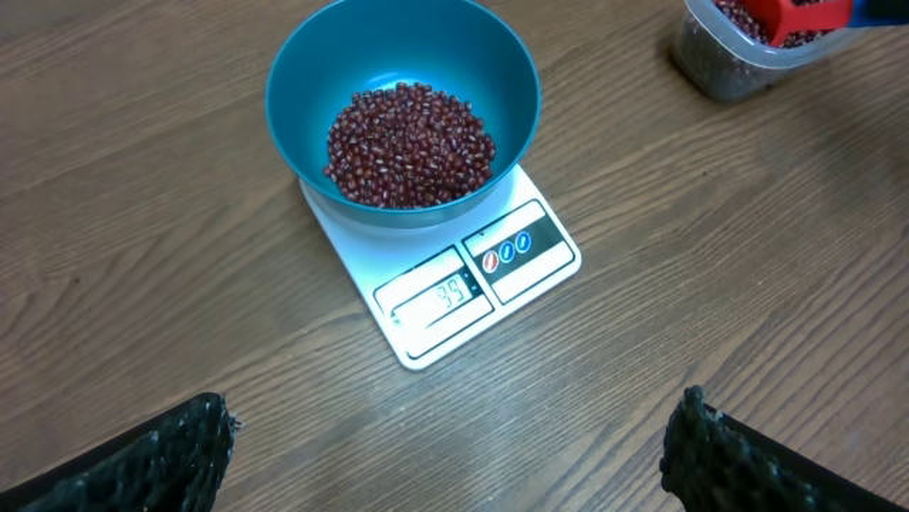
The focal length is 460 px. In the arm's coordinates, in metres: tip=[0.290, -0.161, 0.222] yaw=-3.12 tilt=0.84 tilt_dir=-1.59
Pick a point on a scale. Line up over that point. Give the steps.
Scale: pixel (483, 278)
Spot straight below the gripper: (439, 437)
Error right in the picture ≈ 0.029 m
Error up in the picture ≈ 0.106 m
Picture right, in the arm's axes = (cos(yaw), sin(yaw)) = (cos(-3.12), sin(-3.12)) = (-1.000, -0.022)
Picture up, in the arm's axes = (-sin(yaw), cos(yaw)) = (0.022, -1.000)
Move = error right * picture right + error up * picture up = 0.029 * (-1.000, -0.022) + 0.106 * (0.022, -1.000) = (-0.027, -0.107) m
New position = tip + move = (0.290, -0.161) + (-0.027, -0.107) = (0.263, -0.268) m
Length of the move = sqrt((-0.027)^2 + (-0.107)^2) = 0.110 m
Already lined up (within 0.02 m)? 0.110 >= 0.02, so no
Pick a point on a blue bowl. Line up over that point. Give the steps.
Blue bowl: pixel (519, 86)
Spot straight below the gripper: (439, 437)
Error right in the picture ≈ 0.048 m
Error up in the picture ≈ 0.217 m
Picture right, in the arm's axes = (cos(yaw), sin(yaw)) = (cos(-3.12), sin(-3.12)) = (-1.000, -0.022)
Picture up, in the arm's axes = (-sin(yaw), cos(yaw)) = (0.022, -1.000)
Move = error right * picture right + error up * picture up = 0.048 * (-1.000, -0.022) + 0.217 * (0.022, -1.000) = (-0.043, -0.218) m
New position = tip + move = (0.290, -0.161) + (-0.043, -0.218) = (0.247, -0.379) m
Length of the move = sqrt((-0.043)^2 + (-0.218)^2) = 0.222 m
Already lined up (within 0.02 m)? 0.222 >= 0.02, so no
